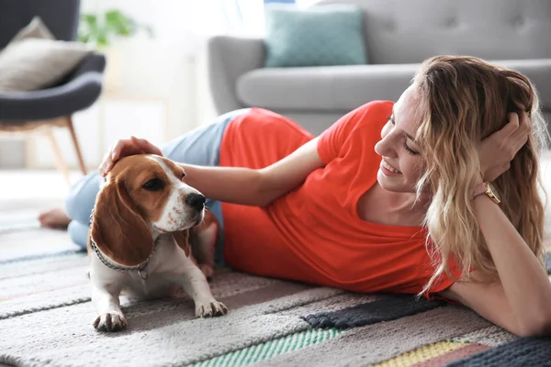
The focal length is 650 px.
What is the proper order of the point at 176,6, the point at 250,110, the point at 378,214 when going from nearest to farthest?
the point at 378,214 → the point at 250,110 → the point at 176,6

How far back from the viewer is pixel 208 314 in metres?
1.39

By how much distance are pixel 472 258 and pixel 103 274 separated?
80 cm

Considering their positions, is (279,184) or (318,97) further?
(318,97)

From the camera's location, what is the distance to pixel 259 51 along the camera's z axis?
12.4 feet

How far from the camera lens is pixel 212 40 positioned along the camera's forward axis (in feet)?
11.8

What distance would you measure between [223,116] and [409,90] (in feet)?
2.80

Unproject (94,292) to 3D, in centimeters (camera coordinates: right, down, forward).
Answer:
(-40, 24, 144)

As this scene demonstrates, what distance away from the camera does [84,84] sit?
10.5ft

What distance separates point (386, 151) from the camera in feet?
4.32

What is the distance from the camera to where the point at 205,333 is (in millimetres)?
1271

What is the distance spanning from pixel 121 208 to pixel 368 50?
9.50ft

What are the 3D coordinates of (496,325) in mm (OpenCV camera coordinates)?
(455, 292, 1338)

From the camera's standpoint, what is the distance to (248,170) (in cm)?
167

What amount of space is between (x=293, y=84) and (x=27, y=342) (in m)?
2.30

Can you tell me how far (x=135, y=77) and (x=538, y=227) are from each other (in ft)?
15.0

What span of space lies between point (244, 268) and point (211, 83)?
6.45ft

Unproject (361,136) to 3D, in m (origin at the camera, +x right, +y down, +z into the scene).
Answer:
(0.21, -0.12, 1.60)

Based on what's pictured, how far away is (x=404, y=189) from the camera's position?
1.38m

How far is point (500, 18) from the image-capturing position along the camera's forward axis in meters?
3.45

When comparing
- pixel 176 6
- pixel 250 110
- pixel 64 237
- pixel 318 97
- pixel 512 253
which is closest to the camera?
pixel 512 253

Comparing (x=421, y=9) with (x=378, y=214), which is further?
(x=421, y=9)
